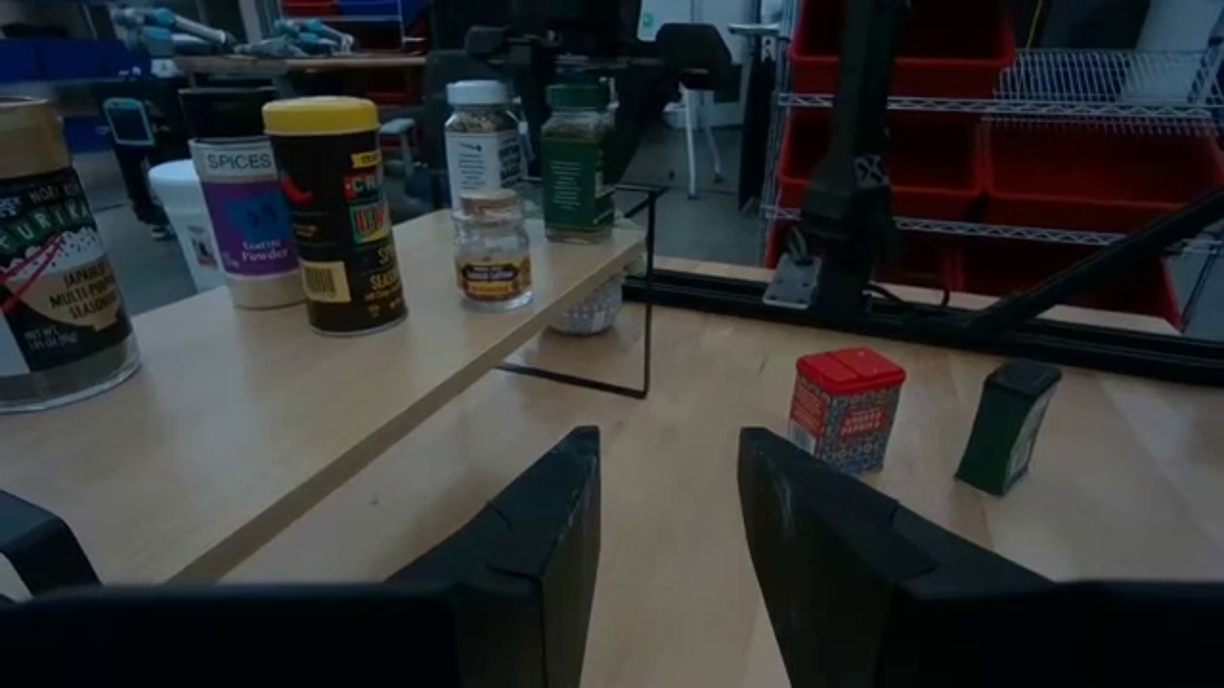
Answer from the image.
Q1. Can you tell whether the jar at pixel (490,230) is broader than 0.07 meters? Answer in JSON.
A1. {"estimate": false}

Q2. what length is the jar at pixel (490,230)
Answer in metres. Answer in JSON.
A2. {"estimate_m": 0.062}

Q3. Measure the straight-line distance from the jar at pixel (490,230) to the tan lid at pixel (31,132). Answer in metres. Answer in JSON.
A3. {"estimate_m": 0.178}

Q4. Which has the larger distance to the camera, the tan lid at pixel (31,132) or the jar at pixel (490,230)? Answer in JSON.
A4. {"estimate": "jar"}

